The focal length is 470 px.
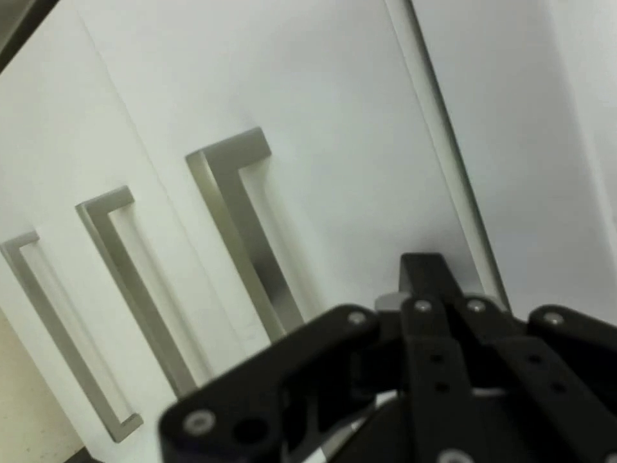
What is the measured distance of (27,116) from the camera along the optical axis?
38.1 centimetres

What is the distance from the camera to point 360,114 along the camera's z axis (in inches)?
6.54

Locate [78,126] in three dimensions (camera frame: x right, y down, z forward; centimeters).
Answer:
(-15.8, -7.2, 33.5)

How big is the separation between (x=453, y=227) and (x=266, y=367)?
89 millimetres

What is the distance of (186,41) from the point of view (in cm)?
20.8

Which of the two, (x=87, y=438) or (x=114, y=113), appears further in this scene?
(x=87, y=438)

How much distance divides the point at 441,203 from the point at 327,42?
0.069 meters

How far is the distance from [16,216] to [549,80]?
522 millimetres

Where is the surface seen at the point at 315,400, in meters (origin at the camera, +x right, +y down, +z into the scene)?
(0.002, 0.039, 0.109)

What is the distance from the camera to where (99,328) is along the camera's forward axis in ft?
1.592

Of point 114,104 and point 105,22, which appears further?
point 114,104

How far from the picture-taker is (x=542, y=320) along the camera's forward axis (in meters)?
0.115

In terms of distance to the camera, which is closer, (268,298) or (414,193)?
(414,193)

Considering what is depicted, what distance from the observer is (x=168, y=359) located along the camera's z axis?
12.91 inches

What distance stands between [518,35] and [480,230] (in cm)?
6.5

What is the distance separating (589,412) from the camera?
0.077 metres

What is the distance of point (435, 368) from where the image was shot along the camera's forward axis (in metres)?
0.093

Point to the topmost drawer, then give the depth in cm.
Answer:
(326,147), 18.1 cm
